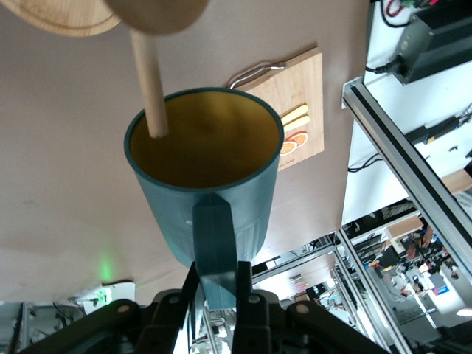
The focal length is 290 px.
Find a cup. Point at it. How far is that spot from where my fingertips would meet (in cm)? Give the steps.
Where the fingertips would meet: pixel (220, 288), depth ~ 16.4 cm
Cup: pixel (207, 175), depth ~ 21.4 cm
Ahead = object depth - fingertip depth = 21.4 - 16.4 = 5.0 cm
Right of the fingertips ~ -1.3 cm
Down from the fingertips ~ -6.6 cm
Distance = sqrt(ahead**2 + right**2 + down**2) = sqrt(5.0**2 + (-1.3)**2 + (-6.6)**2) = 8.4 cm
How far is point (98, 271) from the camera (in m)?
0.957
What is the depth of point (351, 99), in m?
0.571
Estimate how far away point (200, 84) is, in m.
0.453
